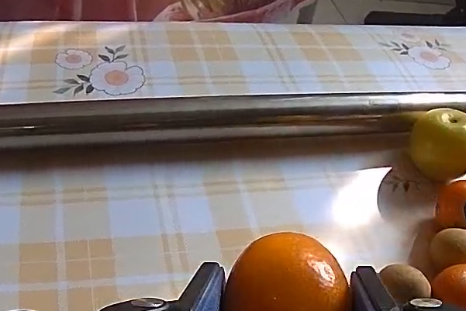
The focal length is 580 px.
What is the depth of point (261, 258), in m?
0.142
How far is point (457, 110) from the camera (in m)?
0.401
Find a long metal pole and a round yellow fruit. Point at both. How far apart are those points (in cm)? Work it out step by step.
Long metal pole: pixel (206, 117), depth ≈ 34.1 cm
Round yellow fruit: pixel (443, 135), depth ≈ 35.5 cm
Gap across the image ≈ 14.6 cm
Depth gap = 35.5 - 34.1 = 1.4 cm
Straight-line distance = √(gap across the image² + depth gap²) = √(14.6² + 1.4²) = 14.7 cm
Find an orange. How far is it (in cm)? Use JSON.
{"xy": [288, 292], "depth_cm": 13.5}
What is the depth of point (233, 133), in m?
0.350
